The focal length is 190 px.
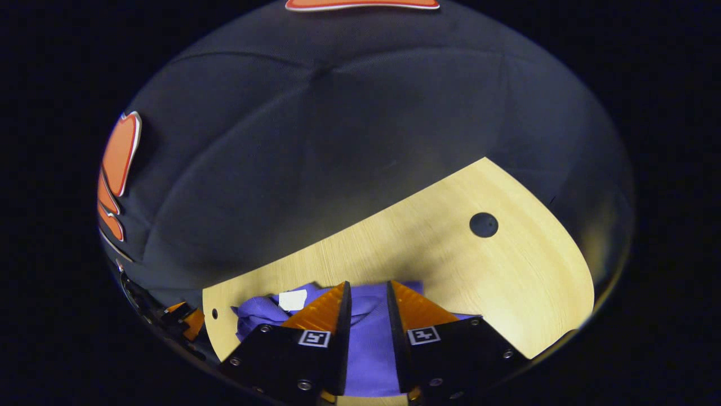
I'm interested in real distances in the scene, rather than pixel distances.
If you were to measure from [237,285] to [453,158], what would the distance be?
25.37 inches

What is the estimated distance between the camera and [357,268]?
1.033 feet

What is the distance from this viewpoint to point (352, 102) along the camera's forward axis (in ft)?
0.472

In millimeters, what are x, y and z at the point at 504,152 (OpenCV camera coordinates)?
(345, -151, 315)

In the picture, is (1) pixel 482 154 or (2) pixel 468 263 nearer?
(2) pixel 468 263

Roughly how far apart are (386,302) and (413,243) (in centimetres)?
12.6

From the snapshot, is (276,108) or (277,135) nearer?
(276,108)

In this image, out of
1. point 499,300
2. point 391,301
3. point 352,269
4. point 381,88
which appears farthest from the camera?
point 352,269

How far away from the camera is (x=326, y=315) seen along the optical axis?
9.1cm

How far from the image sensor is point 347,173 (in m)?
0.232

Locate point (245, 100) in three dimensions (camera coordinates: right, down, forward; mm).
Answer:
(-96, -100, 100)

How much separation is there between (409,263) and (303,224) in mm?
196

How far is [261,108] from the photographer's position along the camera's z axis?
114 mm

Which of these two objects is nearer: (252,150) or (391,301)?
(391,301)

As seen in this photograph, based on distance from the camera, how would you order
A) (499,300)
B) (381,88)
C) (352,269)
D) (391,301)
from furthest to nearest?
(352,269), (499,300), (381,88), (391,301)

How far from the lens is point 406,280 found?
0.266 meters

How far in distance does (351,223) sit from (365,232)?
1.47 inches

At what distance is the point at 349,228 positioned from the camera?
381mm

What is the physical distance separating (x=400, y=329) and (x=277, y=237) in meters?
0.286

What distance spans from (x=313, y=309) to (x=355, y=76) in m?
0.208

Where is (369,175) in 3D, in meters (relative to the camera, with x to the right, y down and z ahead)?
(0.011, -0.052, 0.251)

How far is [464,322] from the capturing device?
0.208 feet

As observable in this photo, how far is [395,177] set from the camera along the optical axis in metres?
0.279
